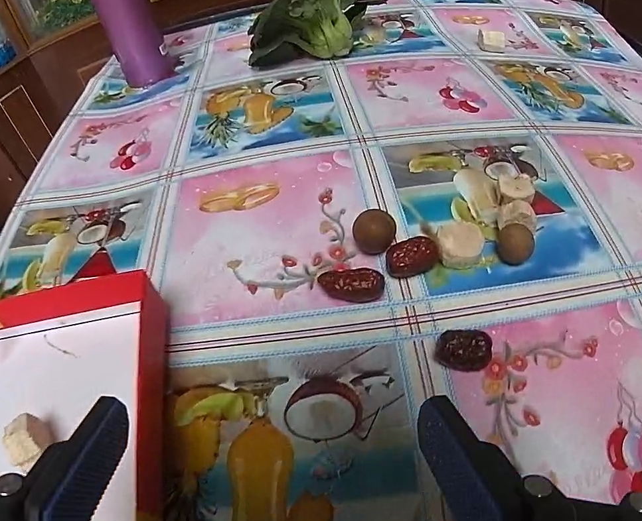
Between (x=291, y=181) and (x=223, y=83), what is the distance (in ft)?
0.63

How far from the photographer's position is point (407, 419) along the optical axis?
16.1cm

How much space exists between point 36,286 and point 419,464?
25.5 centimetres

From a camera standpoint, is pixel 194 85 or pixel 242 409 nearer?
pixel 242 409

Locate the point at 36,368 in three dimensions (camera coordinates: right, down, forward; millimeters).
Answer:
(-154, 57, 178)

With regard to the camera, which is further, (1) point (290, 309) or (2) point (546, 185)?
(2) point (546, 185)

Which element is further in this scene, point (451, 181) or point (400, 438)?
point (451, 181)

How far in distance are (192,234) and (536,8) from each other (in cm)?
58.4

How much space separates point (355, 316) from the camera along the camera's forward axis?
0.20m

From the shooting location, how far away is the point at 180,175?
11.31 inches

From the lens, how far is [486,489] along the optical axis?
70 millimetres

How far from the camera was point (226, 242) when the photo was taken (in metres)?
0.24

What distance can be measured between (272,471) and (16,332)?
0.17 meters

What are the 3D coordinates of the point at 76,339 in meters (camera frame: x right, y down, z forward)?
(-0.131, 0.041, 0.189)

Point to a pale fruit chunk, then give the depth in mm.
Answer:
(27, 440), 128 mm

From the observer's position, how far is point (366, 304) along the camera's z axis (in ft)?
0.66

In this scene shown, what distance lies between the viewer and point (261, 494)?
0.477ft

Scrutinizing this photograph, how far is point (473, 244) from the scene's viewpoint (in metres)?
0.20

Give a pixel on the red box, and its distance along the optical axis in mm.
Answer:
(153, 387), 157 mm
